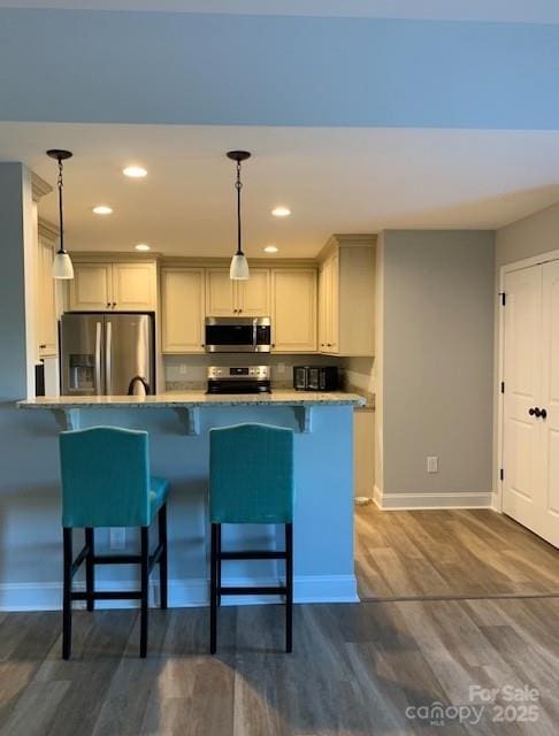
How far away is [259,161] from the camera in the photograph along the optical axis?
8.68 feet

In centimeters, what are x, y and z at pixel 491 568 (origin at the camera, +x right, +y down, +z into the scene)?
(134, 127, 322)

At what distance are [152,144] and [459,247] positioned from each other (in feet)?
9.26

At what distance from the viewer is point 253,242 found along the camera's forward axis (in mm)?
4664

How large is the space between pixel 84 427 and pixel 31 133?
1.42 metres

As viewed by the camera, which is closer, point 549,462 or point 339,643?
point 339,643

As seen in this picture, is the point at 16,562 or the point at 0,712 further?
the point at 16,562

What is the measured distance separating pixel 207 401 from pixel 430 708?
160 centimetres

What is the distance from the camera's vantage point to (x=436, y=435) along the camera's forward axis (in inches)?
171

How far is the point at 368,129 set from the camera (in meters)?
2.28

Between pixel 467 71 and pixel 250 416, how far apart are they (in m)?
1.93

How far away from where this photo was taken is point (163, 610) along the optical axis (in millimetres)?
2689

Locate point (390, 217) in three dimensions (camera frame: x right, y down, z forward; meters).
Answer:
(0.84, -1.14, 3.86)

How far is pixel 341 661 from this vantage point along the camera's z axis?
225 centimetres

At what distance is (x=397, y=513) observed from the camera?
4254mm

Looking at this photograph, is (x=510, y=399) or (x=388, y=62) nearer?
(x=388, y=62)

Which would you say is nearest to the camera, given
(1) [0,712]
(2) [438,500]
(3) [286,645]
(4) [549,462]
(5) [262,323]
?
(1) [0,712]

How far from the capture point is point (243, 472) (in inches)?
92.3

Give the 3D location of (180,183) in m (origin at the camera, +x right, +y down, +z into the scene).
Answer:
(-0.58, -1.07, 2.96)

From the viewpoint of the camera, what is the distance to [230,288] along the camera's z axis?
5461 mm

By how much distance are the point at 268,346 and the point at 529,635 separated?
359cm

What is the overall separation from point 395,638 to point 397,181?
2459 mm

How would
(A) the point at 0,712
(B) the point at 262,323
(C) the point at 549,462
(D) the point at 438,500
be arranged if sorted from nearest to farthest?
(A) the point at 0,712, (C) the point at 549,462, (D) the point at 438,500, (B) the point at 262,323
